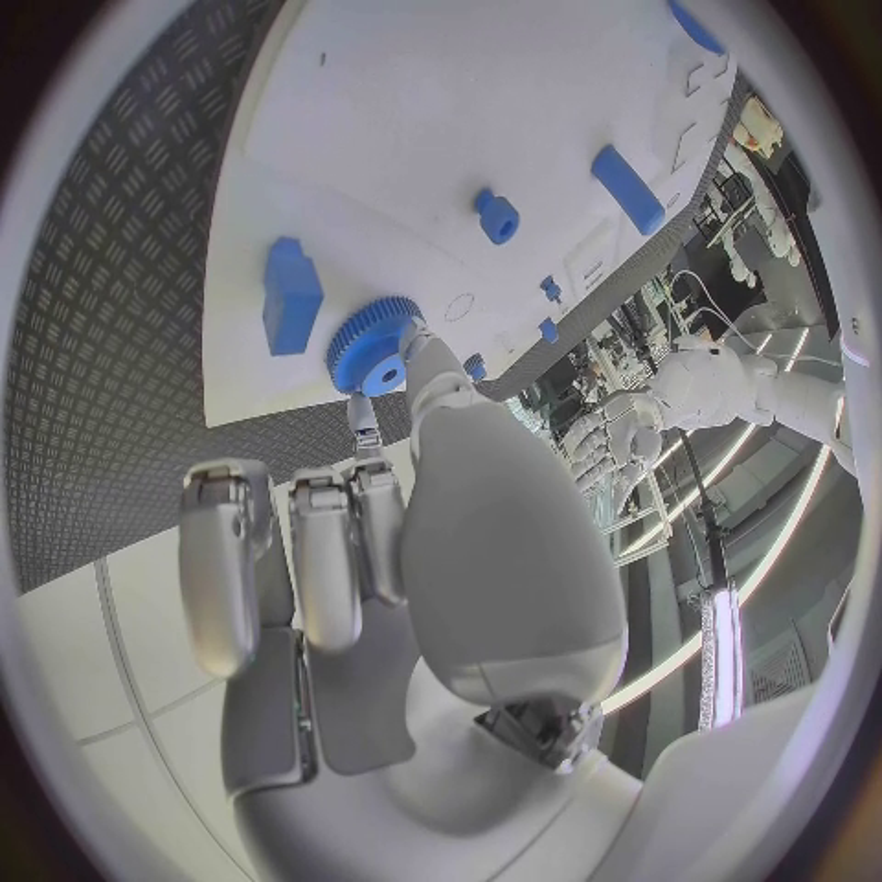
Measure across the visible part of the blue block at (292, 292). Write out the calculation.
True size ≈ 2.8 cm
Opposite edges: (290, 354), (295, 242)
Size in the image = √((295 - 290)² + (354 - 242)²) = 112 px
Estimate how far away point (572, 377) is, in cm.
170.5
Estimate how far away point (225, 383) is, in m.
0.093
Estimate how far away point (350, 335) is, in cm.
10.5
